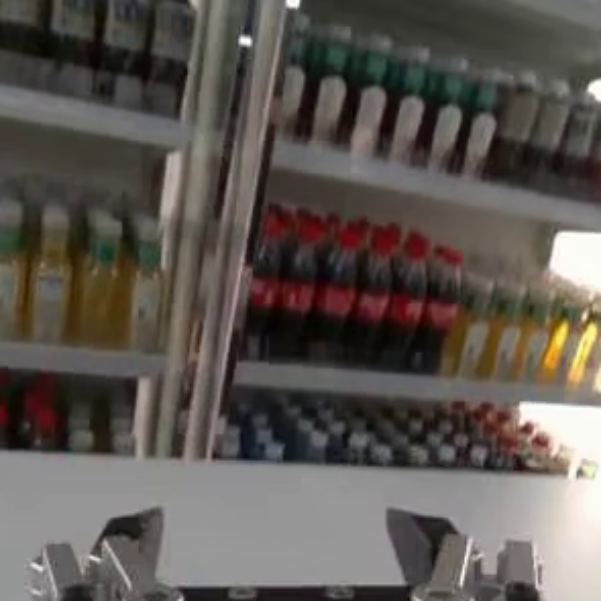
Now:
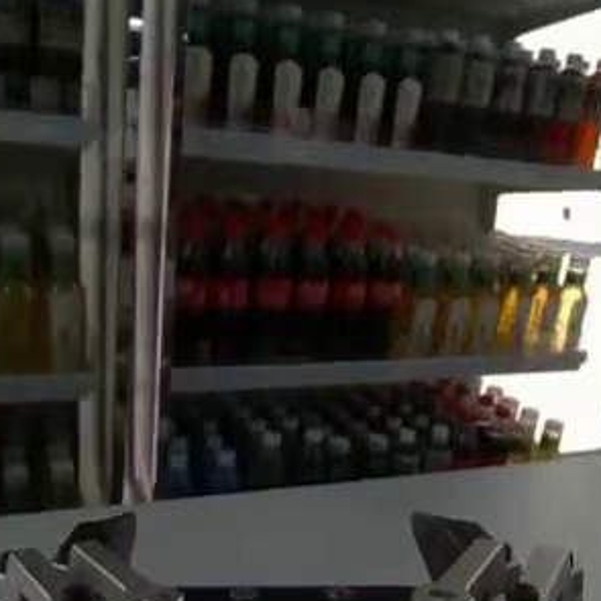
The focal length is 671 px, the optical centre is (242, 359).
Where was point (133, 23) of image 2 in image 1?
[243, 41]
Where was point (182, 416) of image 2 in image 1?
[235, 407]
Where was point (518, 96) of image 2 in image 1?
[587, 141]
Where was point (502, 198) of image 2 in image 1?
[560, 237]
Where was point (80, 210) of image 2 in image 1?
[162, 205]
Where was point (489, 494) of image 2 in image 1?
[527, 495]
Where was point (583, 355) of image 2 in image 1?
out of view
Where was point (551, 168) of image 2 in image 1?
out of view
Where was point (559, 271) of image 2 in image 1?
out of view
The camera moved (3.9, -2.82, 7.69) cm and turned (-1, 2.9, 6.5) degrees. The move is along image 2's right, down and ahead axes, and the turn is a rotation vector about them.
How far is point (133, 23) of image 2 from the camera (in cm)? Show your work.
Same point in image 1: (243, 41)
Lens distortion: small
With the camera's turn undone = (243, 41) rotated by (1, -2.9, -6.5) degrees = (172, 30)
Parallax in x = 172 − 133 = 39 px
Pixels from centre = 172 − 242 = -70 px
Depth = (focal length × move right − pixels from centre × move ahead) ÷ parallax = (671 × 3.9 − (-70) × 7.69) ÷ 39 = (2616.9 − (-538.3)) ÷ 39 = 3155.2 ÷ 39 = 80.9 cm
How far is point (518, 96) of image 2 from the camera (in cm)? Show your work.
Same point in image 1: (587, 141)
Lens distortion: small
With the camera's turn undone = (587, 141) rotated by (1, -2.9, -6.5) degrees = (520, 98)
Parallax in x = 520 − 518 = 2 px, too small to triangulate
Depth by eye ≈ 118.7 cm
